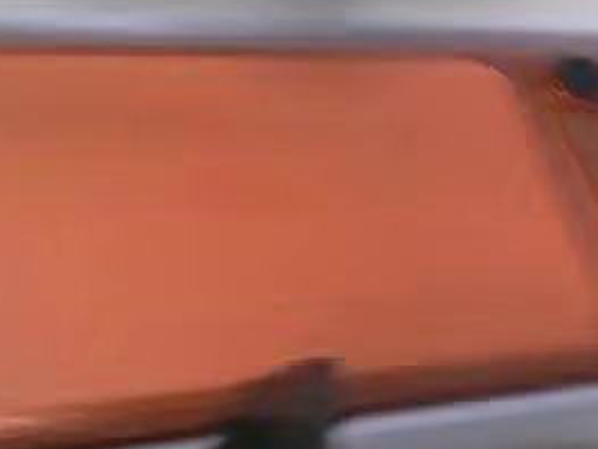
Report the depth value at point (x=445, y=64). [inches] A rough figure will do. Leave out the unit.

8

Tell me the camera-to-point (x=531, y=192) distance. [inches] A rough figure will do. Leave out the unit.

7

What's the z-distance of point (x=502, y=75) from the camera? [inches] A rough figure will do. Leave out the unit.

8

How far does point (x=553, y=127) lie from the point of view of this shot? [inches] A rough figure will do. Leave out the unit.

7

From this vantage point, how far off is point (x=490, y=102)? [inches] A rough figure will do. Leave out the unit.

7

